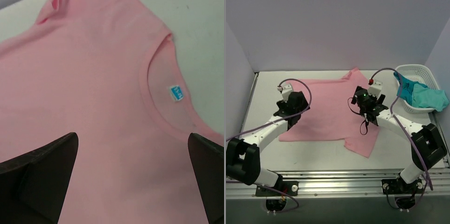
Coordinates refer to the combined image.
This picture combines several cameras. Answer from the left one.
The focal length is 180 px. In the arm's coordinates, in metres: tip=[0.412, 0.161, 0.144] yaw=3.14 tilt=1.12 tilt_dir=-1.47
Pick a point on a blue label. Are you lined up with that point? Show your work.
Blue label: pixel (176, 93)
Spot straight below the gripper: (149, 144)
Offset right in the image ≈ 0.044 m
Offset up in the image ≈ 0.080 m
Image right, in the arm's axes = (cos(yaw), sin(yaw)) = (cos(3.14), sin(3.14)) = (-1.000, 0.002)
Image up, in the arm's axes = (-sin(yaw), cos(yaw)) = (-0.002, -1.000)
Move = offset right × image right + offset up × image up = 0.044 × (-1.000, 0.002) + 0.080 × (-0.002, -1.000) = (-0.044, -0.080) m
New position = tip + move = (0.412, 0.161) + (-0.044, -0.080) = (0.368, 0.081) m
Length of the move = √((-0.044)² + (-0.080)²) = 0.091 m
Lined up (within 0.02 m)? 0.091 ≥ 0.02, so no
